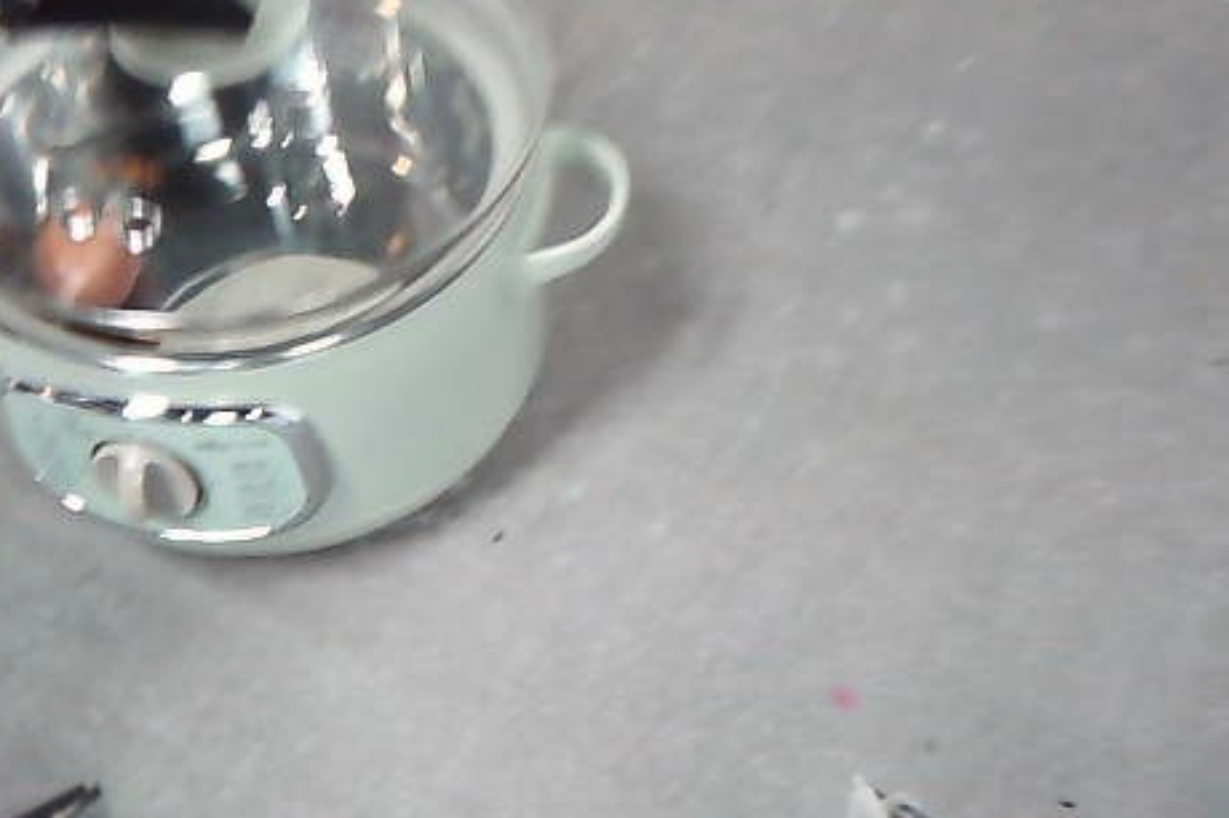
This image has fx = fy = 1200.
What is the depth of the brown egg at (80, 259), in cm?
53.5
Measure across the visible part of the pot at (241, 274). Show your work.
Real size ≈ 19.3 cm
Edge pixels: (180, 31), (417, 507)
Size in pixels = √((417 - 180)² + (507 - 31)²) = 532 px
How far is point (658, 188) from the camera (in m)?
0.621
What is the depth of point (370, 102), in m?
0.520
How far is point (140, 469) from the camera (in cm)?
43.7
